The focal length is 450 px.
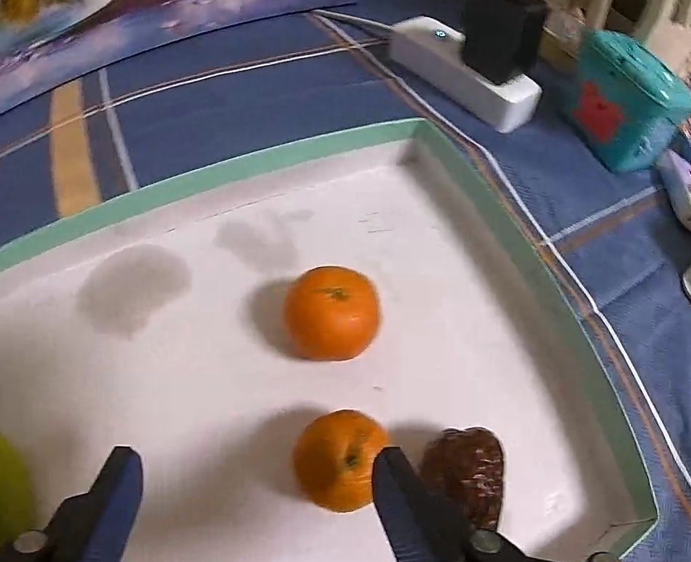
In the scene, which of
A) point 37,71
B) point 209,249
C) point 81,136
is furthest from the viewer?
point 37,71

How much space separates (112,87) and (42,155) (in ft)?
0.275

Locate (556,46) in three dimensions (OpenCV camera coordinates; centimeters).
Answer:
(24.0, -25.6, 39.5)

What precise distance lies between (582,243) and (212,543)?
251 millimetres

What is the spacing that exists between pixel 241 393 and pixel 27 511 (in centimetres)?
10.4

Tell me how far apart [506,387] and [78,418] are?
19.2 cm

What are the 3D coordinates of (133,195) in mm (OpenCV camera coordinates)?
(-99, -44, 193)

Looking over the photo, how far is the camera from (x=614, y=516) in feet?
0.514

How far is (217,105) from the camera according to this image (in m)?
0.273

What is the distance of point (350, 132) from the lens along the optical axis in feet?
0.740

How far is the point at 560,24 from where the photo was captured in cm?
40.9

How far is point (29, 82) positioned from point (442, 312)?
363 mm

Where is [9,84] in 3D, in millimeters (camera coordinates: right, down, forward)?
(-266, -181, 267)

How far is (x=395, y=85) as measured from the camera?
1.005 feet

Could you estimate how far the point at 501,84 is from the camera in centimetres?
27.4

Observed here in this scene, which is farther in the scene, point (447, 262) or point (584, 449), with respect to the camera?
point (447, 262)

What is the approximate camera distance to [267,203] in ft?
0.752

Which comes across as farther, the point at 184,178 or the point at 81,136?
the point at 81,136

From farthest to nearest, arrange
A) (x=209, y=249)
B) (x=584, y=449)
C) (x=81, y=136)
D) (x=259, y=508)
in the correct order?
(x=81, y=136) > (x=209, y=249) > (x=584, y=449) > (x=259, y=508)

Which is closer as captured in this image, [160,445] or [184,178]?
[160,445]

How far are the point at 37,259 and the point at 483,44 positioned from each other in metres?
0.302

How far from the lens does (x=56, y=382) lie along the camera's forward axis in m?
0.167

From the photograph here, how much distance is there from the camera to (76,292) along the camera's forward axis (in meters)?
0.192
